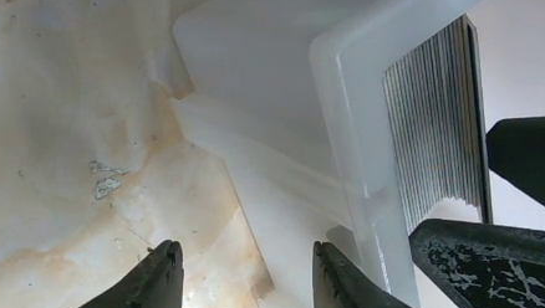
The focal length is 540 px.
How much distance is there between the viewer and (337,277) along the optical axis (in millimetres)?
114

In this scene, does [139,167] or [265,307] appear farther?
[265,307]

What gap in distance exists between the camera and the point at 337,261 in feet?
0.41

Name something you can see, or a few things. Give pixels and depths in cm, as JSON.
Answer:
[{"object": "white tray", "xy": [296, 37], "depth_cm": 10.4}]

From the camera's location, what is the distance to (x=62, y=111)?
13.9cm

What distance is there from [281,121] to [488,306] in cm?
6.0

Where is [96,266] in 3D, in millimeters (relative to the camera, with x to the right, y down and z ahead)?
(-54, 34, 160)

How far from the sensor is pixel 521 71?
19.4 centimetres

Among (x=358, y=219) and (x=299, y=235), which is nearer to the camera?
(x=358, y=219)

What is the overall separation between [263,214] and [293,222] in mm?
21

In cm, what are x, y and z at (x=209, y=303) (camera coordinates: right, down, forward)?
(-2.3, 5.5, 19.3)

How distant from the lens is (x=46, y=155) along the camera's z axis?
14.0 cm

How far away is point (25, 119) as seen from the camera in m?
0.13

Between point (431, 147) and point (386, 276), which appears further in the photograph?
point (431, 147)

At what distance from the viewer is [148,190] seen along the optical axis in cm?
16.3

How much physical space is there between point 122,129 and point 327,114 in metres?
0.07

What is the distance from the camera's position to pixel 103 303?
0.314ft

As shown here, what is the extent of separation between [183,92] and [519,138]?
0.308 feet
